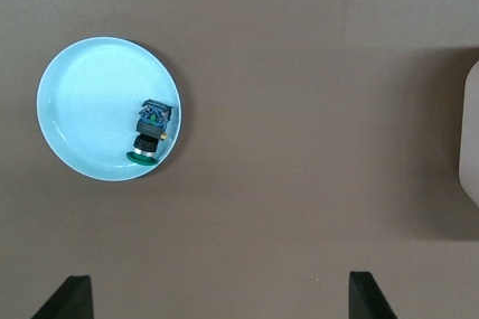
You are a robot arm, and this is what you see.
**Would a ruler show the light blue plate as wider than 8.5cm? (yes/no)**
yes

**At what distance from the camera does the light blue plate appear? Answer in a sentence.**
It's about 55.8cm away.

